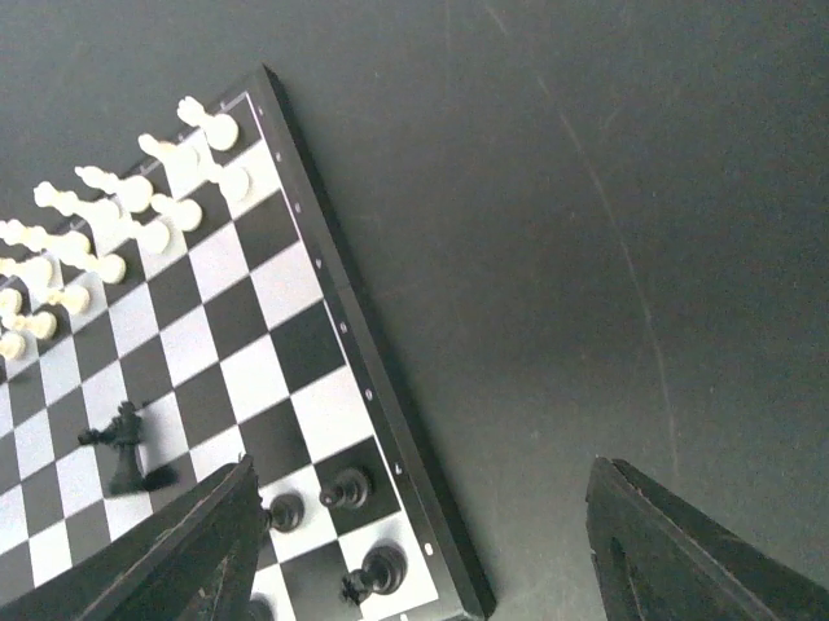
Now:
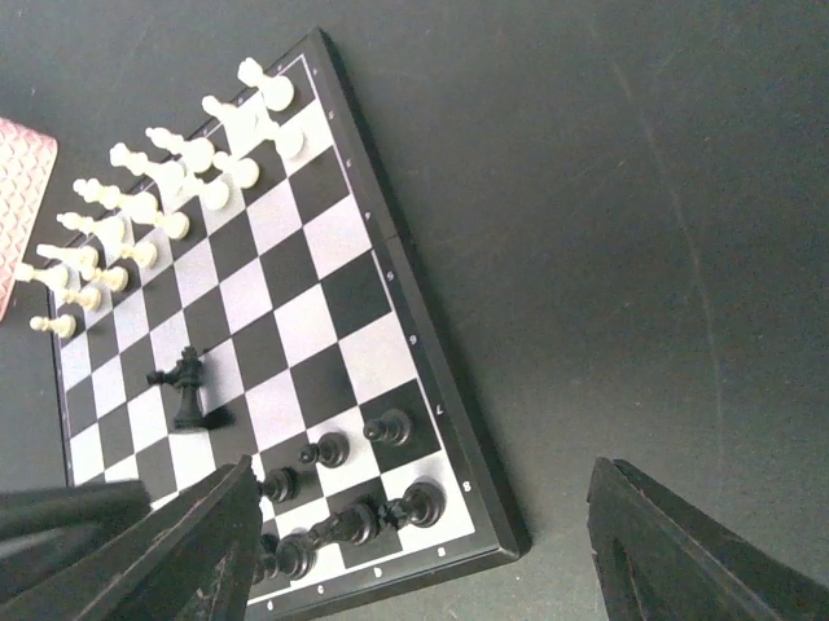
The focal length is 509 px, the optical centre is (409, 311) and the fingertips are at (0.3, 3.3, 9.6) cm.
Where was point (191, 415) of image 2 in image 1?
[130, 477]
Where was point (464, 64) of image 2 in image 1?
[414, 108]
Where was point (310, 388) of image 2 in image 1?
[260, 446]
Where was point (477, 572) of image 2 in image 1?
out of view
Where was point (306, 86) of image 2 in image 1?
[251, 125]
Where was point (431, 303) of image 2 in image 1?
[387, 356]
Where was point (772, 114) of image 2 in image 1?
[715, 173]
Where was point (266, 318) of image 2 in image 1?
[211, 370]
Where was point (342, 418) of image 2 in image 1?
[296, 478]
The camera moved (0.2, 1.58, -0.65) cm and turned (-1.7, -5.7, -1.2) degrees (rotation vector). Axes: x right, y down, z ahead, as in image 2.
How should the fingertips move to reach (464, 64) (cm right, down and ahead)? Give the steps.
Match in image 1: (414, 108)
Lens distortion: small
Without the rotation = (414, 108) rotated by (1.7, 5.7, 1.2) degrees = (470, 90)
Disparity in y = 90 − 64 = 26 px
Pixels from centre = 90 − 311 = -221 px
Depth = (focal length × move down − pixels from centre × move ahead) ÷ disparity = (509 × 1.58 − (-221) × (-0.65)) ÷ 26 = (804.22 − 143.65) ÷ 26 = 660.57 ÷ 26 = 25.4 cm
Right of the camera ≈ 2.8 cm
Down from the camera ≈ -12.5 cm
From the fingertips = (right, down, depth) − fingertips = (2.8, -12.5, 25.4) − (0.3, 3.3, 9.6) = (2.5, -15.8, 15.8) cm
Is that point where the fingertips would close? no
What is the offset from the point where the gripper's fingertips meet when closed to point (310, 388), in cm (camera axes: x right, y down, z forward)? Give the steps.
Match in image 1: (260, 446)
Lens distortion: small
Without the rotation = (260, 446) rotated by (1.7, 5.7, 1.2) degrees = (312, 424)
Disparity in y = 424 − 388 = 36 px
Pixels from centre = 424 − 311 = 113 px
Depth = (focal length × move down − pixels from centre × move ahead) ÷ disparity = (509 × 1.58 − 113 × (-0.65)) ÷ 36 = (804.22 − (-73.45)) ÷ 36 = 877.67 ÷ 36 = 24.4 cm
Right of the camera = (x − centre x) × depth ÷ focal length = (310 − 409) × 24.4 ÷ 509 = -4.7 cm
Down from the camera = (y − centre y) × depth ÷ focal length = (388 − 311) × 24.4 ÷ 509 = 3.7 cm
From the fingertips = (right, down, depth) − fingertips = (-4.7, 3.7, 24.4) − (0.3, 3.3, 9.6) = (-5.0, 0.4, 14.8) cm
Is that point where the fingertips would close? no
